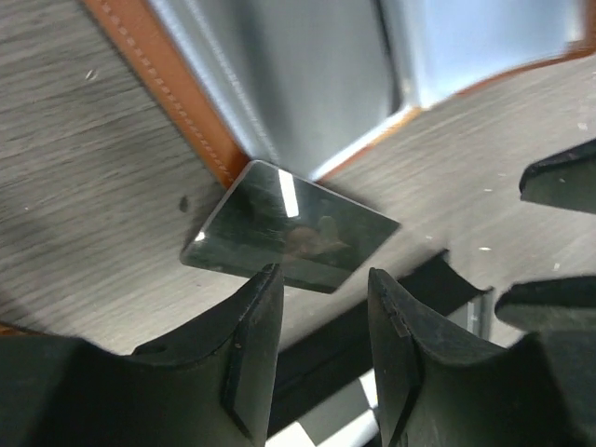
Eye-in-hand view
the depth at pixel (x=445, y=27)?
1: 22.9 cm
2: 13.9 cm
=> 2: 13.9 cm
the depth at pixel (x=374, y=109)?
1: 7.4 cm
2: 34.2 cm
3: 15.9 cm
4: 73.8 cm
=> 3: 15.9 cm
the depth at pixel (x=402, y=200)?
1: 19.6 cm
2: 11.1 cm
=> 1: 19.6 cm
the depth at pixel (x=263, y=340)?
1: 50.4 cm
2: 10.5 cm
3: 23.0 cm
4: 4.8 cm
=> 2: 10.5 cm
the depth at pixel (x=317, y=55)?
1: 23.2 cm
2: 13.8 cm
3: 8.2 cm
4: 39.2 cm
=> 2: 13.8 cm
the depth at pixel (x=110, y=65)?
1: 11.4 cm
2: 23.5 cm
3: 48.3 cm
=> 1: 11.4 cm
